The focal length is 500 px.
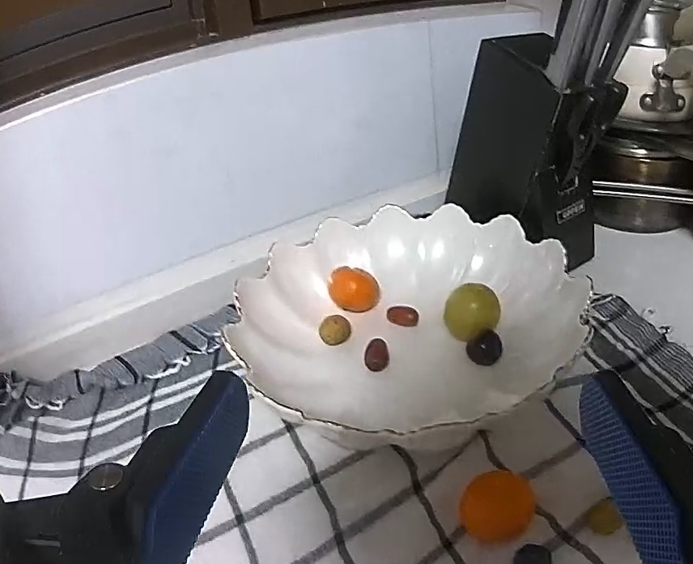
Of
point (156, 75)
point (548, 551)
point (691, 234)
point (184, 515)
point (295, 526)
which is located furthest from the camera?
point (691, 234)

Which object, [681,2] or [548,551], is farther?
[681,2]

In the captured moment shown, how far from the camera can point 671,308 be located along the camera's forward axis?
1.333 ft

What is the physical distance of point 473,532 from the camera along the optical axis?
262mm

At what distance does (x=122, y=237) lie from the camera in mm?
451

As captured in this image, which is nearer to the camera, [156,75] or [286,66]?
[156,75]

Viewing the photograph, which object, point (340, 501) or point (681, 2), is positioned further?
point (681, 2)

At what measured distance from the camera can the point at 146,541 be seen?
2.79 inches

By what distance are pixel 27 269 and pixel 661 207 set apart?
0.690 metres

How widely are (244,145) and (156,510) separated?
434 millimetres

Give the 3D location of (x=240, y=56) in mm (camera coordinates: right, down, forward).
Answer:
(-105, -206, 424)

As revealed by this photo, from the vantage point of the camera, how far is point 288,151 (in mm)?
493

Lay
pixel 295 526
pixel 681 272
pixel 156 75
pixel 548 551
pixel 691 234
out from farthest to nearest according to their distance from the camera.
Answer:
pixel 691 234 → pixel 681 272 → pixel 156 75 → pixel 295 526 → pixel 548 551

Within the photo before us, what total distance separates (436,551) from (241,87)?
0.416 m

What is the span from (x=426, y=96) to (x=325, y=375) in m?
0.335

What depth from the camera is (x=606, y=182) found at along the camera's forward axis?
1.603 feet

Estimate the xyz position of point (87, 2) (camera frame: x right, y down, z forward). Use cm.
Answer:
(-30.9, -30.5, 44.8)

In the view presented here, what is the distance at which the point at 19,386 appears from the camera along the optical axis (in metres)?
0.406

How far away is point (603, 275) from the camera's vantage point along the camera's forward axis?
46.8cm

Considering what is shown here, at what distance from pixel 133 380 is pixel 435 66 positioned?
46.3 centimetres

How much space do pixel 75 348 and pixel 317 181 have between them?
0.311 meters

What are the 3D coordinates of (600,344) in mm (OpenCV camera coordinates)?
(216, 58, 388)

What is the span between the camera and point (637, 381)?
34.4 cm
